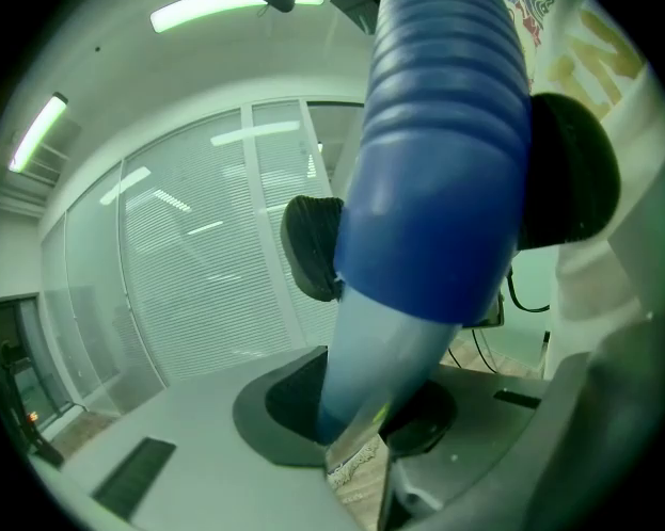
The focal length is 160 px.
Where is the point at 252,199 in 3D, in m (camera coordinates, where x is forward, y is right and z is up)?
(1.018, -0.561, 0.459)

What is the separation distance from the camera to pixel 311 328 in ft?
3.684

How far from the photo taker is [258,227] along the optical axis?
1.035 m

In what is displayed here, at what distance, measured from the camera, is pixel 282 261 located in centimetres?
107.6

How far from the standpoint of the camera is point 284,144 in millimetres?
1058

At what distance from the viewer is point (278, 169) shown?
105.7 centimetres

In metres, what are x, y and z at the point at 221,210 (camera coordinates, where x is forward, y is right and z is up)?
(0.980, -0.785, 0.388)

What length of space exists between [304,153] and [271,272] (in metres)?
0.946

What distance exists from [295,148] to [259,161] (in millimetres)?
289

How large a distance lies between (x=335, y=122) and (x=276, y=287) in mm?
3759

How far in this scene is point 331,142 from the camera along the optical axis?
3483mm

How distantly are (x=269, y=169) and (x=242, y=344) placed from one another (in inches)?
51.08

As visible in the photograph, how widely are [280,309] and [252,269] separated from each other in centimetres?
34.0

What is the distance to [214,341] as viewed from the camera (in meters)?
0.958

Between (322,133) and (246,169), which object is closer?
(246,169)

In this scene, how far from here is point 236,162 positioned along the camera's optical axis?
3.231 feet

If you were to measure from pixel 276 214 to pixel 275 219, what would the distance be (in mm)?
32

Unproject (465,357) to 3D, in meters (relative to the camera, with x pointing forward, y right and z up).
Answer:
(1.035, 1.161, -0.812)

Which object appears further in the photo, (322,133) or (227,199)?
(322,133)

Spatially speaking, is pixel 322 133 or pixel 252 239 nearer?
pixel 252 239

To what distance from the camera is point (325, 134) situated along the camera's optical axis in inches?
124.07
